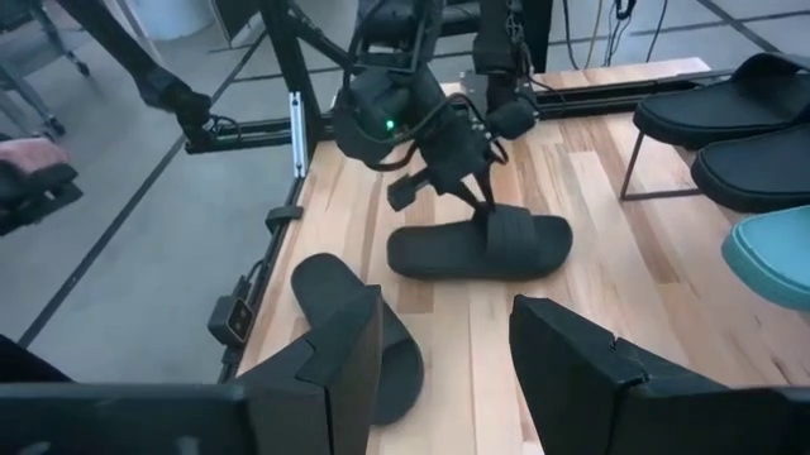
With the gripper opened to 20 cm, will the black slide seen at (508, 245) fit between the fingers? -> yes
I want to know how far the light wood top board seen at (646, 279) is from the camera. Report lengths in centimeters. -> ~49.1 cm
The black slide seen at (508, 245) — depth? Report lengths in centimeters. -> ~49.8 cm
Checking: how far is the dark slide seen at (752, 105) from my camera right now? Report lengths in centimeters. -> ~41.5 cm
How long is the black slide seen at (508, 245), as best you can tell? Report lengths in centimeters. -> ~23.6 cm
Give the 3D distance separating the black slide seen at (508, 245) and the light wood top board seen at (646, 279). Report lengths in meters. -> ~0.170 m
